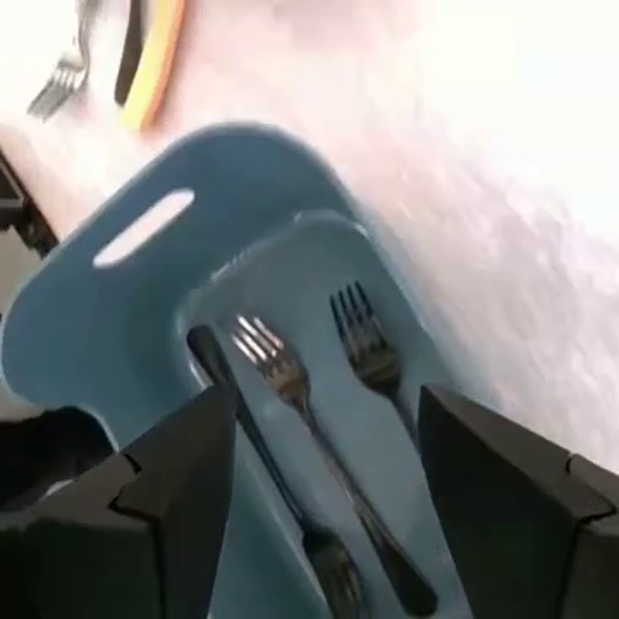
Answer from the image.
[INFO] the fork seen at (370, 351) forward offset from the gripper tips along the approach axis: 18.0 cm
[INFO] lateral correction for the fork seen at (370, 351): right
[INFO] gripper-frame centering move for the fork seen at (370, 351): 4.2 cm right, 6.9 cm down
